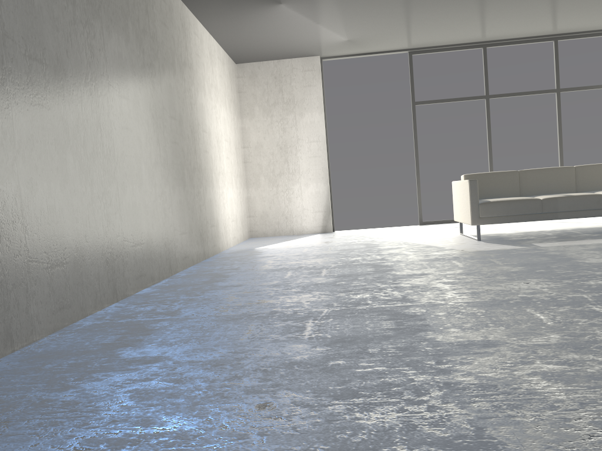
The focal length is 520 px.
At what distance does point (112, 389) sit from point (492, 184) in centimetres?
475

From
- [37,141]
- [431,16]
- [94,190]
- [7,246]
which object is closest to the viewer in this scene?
[7,246]

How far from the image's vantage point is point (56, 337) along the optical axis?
2.38 m

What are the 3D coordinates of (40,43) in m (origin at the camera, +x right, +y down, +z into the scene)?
(-1.27, -0.89, 2.54)

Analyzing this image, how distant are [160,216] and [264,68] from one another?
4073 mm

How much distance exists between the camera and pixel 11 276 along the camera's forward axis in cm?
220

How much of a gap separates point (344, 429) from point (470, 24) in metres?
6.27

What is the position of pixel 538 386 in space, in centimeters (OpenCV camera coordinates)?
(64, 44, 141)

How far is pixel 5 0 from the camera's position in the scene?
229cm

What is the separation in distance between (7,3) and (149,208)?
172 cm

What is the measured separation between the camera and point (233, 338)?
2136mm

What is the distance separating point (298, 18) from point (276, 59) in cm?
167

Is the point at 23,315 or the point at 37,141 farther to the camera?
the point at 37,141

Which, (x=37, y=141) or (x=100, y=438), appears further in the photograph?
(x=37, y=141)

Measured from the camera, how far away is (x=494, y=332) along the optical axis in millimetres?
1937

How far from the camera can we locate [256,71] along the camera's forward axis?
24.3 ft

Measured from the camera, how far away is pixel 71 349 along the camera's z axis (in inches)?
84.8

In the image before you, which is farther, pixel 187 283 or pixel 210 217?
pixel 210 217

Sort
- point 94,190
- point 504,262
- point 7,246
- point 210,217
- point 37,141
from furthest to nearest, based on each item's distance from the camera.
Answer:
point 210,217 > point 504,262 > point 94,190 > point 37,141 > point 7,246

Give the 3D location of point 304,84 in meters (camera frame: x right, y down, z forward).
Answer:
(0.05, -1.99, 7.37)

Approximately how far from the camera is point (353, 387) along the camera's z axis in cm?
150

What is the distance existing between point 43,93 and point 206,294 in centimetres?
143

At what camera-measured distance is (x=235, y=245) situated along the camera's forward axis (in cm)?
656
